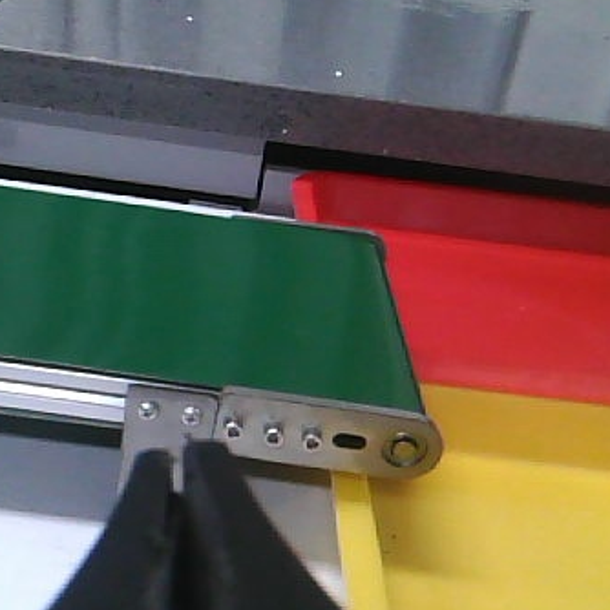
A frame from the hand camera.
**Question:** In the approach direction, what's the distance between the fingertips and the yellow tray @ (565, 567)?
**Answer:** Approx. 7.8 inches

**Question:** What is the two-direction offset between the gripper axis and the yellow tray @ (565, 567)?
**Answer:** Right by 5.9 inches; down by 6.4 inches

